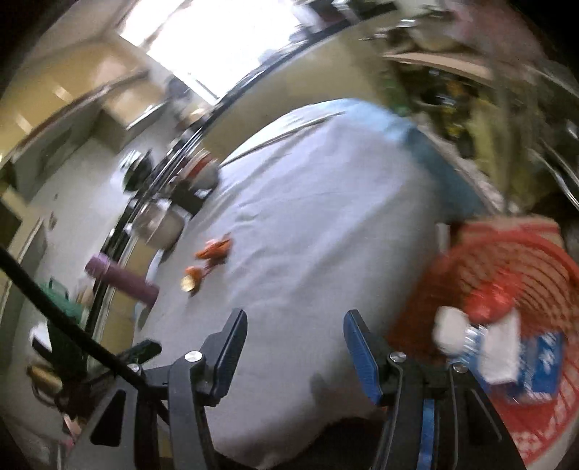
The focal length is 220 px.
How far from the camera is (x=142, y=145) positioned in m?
1.480

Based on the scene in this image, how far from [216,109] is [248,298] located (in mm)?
1671

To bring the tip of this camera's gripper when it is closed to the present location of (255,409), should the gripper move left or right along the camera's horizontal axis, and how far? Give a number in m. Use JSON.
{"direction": "left", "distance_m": 0.036}

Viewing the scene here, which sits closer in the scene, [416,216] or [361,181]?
[416,216]

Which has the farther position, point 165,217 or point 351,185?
point 165,217

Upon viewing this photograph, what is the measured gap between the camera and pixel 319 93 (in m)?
1.197

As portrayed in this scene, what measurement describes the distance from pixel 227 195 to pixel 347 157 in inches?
13.07

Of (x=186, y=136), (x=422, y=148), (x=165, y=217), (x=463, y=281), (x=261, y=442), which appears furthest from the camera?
(x=186, y=136)

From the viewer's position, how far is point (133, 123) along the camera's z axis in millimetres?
1149

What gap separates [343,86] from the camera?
1.148m

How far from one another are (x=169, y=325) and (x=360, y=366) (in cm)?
41.3

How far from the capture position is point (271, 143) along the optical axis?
51.7 cm

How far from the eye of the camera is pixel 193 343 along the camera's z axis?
0.968 ft

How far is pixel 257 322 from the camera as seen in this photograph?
0.765 ft

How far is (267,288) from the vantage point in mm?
250

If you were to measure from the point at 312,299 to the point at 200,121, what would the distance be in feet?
6.497

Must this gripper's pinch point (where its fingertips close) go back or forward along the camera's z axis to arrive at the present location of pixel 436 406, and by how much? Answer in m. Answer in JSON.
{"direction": "back", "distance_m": 0.073}

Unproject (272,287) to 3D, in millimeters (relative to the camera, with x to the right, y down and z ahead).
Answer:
(-22, 39, 245)

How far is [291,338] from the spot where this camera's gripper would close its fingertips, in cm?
7.6

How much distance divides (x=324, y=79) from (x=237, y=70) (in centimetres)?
92.2

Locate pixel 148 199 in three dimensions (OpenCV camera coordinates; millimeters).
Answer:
(-448, -165, 579)

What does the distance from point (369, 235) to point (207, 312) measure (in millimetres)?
253

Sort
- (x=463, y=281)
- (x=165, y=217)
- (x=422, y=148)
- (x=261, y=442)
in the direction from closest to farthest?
(x=261, y=442) → (x=463, y=281) → (x=422, y=148) → (x=165, y=217)

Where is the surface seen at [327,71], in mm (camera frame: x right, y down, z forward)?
(227, -1170, 1069)

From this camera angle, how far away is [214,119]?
1.350m

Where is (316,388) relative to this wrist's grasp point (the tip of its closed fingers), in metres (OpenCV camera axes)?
(0.018, 0.070, 0.022)

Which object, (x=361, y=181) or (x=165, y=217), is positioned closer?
(x=361, y=181)
